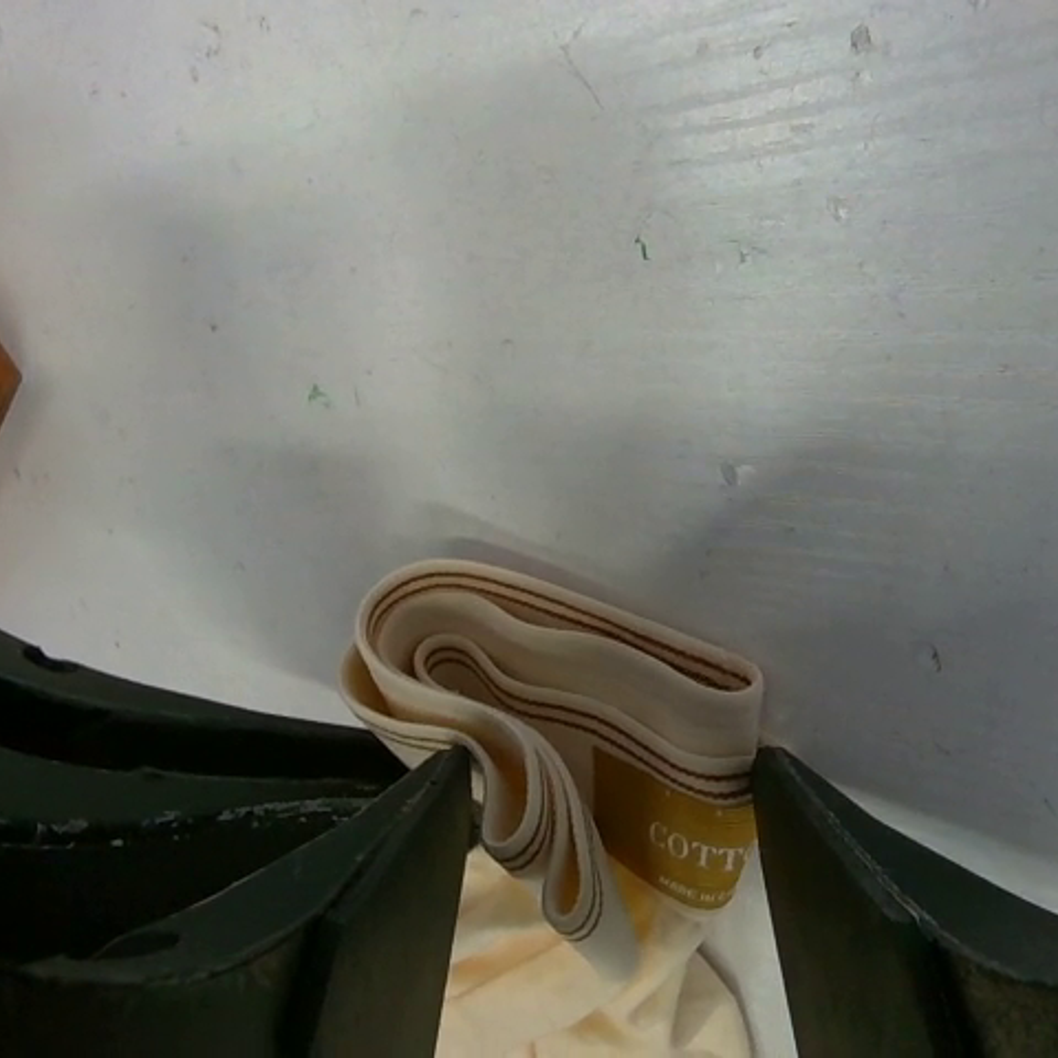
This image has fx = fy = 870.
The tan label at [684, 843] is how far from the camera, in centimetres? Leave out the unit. 15.4
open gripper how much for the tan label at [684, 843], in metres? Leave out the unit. 0.028
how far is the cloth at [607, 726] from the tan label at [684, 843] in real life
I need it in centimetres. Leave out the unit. 2.5
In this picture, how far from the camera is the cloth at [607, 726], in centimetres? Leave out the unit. 15.2
